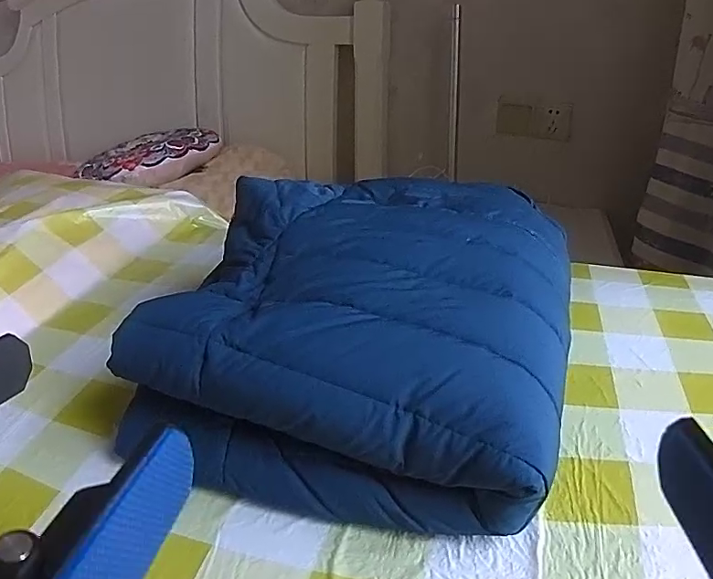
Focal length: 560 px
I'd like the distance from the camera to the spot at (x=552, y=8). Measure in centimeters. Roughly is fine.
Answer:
108 cm.
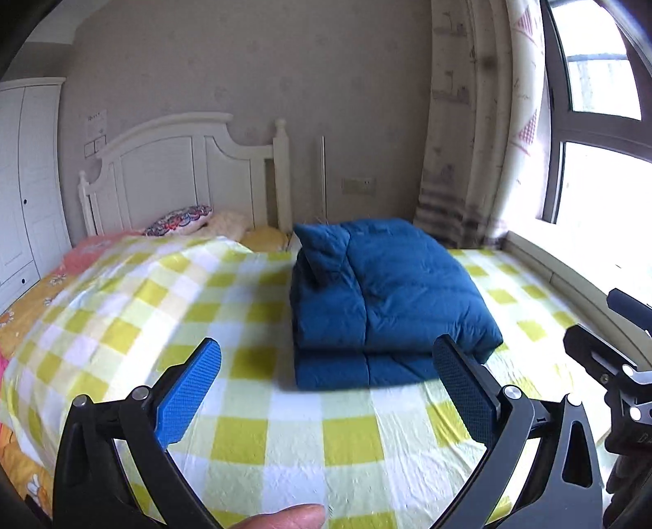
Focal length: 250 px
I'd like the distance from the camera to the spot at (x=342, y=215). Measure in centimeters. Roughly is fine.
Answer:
130 cm.
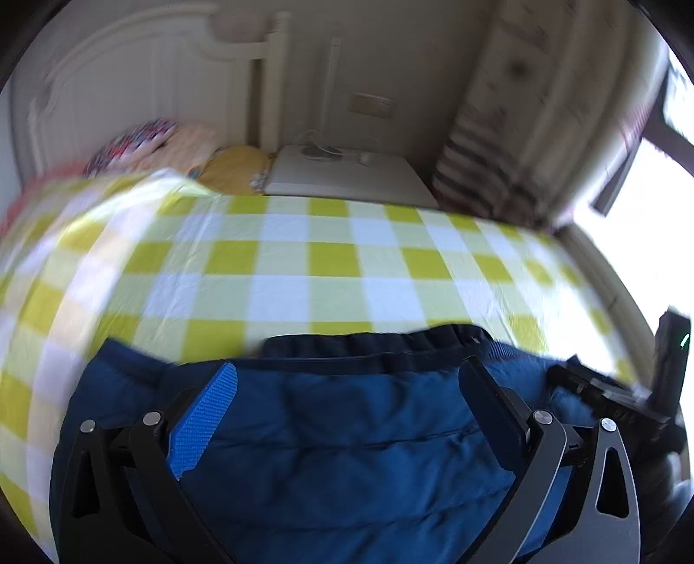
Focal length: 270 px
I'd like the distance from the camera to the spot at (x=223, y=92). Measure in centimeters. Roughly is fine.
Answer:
69 cm.
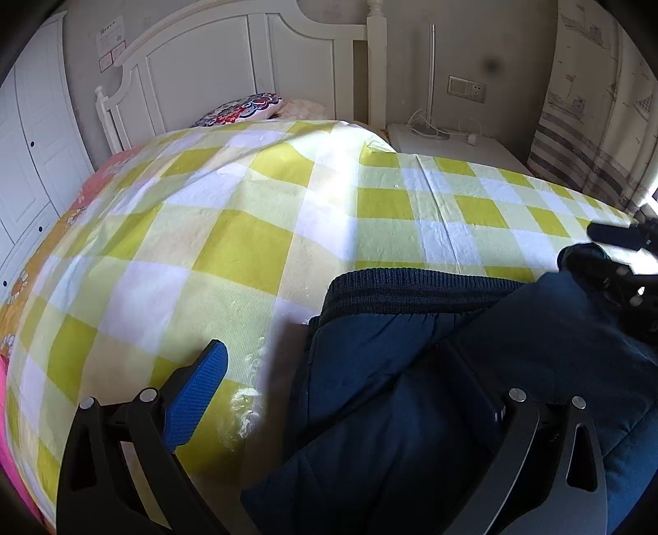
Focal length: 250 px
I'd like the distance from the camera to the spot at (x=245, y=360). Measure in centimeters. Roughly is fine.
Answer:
12 cm.
